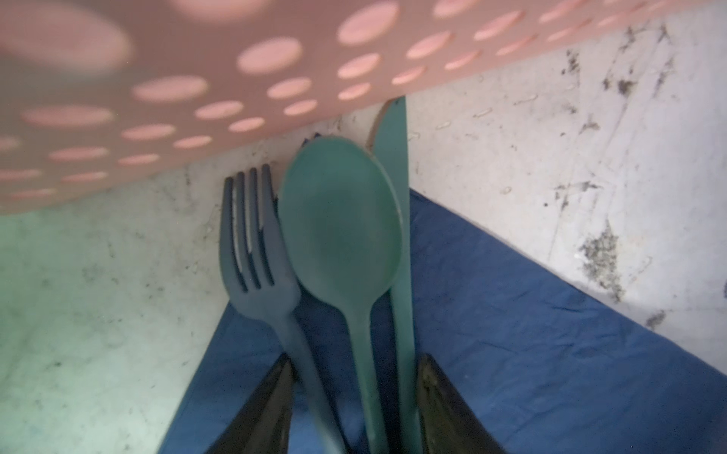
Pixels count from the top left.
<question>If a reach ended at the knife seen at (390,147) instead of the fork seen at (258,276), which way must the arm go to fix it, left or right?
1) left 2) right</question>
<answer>1) left</answer>
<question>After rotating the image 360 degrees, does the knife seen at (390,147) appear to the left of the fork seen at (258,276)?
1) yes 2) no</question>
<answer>2) no</answer>
